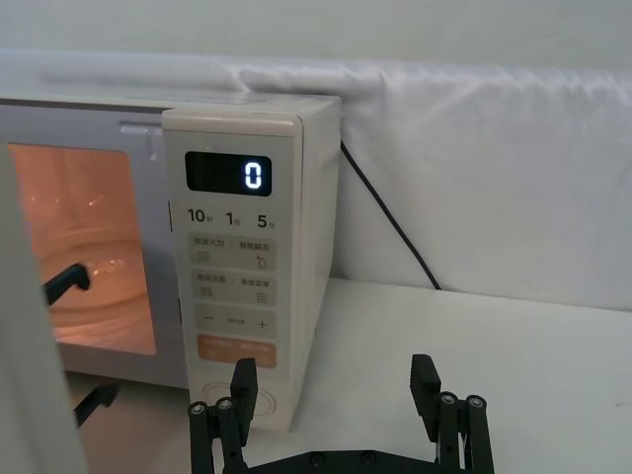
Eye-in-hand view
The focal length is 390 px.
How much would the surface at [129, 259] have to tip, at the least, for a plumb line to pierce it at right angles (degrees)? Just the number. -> 1
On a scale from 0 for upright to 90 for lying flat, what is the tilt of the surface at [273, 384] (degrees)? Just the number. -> 0
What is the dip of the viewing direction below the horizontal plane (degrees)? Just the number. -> 23
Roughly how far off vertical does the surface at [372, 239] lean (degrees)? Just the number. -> 4
